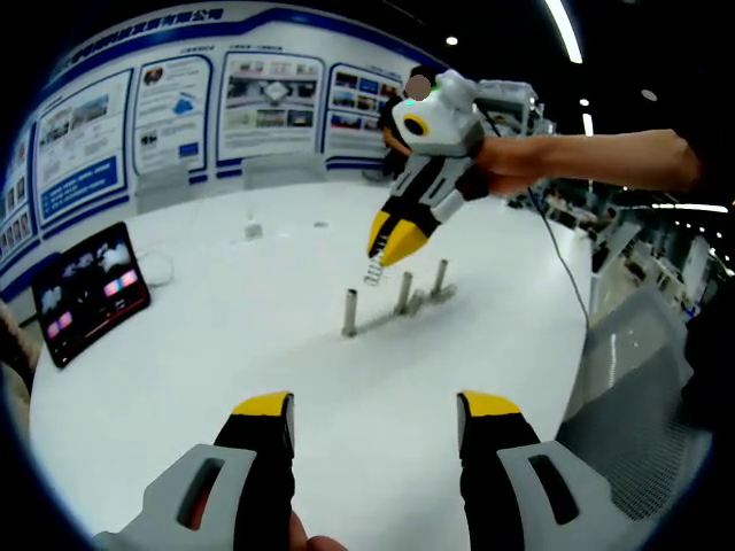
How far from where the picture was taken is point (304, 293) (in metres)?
0.329

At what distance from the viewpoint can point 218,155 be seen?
4.967 feet

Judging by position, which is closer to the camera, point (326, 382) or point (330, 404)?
point (330, 404)

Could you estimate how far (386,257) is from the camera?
0.714 feet

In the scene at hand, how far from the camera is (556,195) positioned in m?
4.225

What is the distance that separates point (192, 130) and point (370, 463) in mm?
2213

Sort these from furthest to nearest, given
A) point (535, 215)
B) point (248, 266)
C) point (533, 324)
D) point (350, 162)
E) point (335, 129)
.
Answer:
point (350, 162)
point (335, 129)
point (535, 215)
point (248, 266)
point (533, 324)

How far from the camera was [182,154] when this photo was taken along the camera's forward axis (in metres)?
1.290

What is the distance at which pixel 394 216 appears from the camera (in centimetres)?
23.0

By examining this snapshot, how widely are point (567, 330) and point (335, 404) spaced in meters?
0.381

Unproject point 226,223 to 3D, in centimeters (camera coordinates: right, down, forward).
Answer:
(-38.0, -15.2, 54.7)

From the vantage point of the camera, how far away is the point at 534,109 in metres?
1.645

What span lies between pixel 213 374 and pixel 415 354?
21.5cm

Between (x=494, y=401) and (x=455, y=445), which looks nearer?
(x=494, y=401)

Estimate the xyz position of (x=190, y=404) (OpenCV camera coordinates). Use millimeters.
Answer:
(-167, 114, 156)

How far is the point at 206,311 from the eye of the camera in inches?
10.47

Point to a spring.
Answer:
(374, 273)

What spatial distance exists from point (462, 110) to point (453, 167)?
2.22 inches
